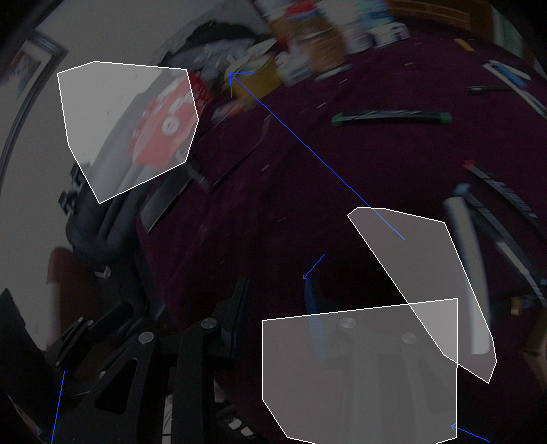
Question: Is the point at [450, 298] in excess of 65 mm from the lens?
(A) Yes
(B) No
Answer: A

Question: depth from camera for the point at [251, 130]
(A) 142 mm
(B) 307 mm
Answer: B

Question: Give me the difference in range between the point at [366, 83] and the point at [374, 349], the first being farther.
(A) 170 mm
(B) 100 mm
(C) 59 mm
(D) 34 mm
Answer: A

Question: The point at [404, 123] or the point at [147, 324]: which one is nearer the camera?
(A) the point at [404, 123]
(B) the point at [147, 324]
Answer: A

